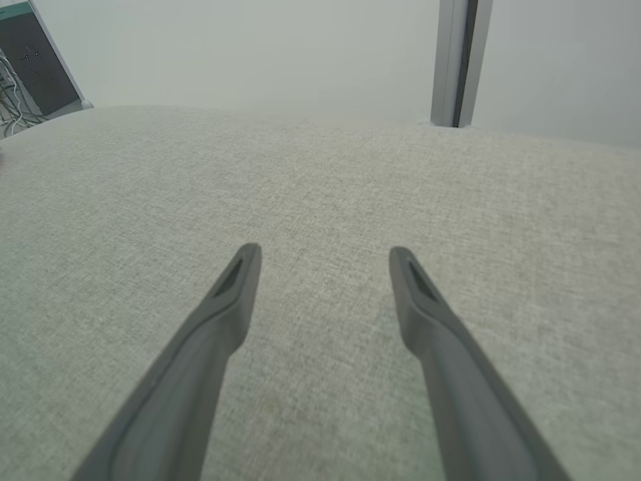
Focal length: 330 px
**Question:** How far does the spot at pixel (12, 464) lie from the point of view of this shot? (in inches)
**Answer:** 4 inches

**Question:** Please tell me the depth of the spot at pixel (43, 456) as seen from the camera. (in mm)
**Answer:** 99 millimeters

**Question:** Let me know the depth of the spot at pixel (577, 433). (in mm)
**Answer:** 84 millimeters

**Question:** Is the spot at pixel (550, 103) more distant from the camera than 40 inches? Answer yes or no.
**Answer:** no

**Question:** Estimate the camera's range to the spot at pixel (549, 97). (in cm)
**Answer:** 43 centimeters

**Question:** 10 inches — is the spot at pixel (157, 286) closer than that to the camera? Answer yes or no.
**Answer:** yes

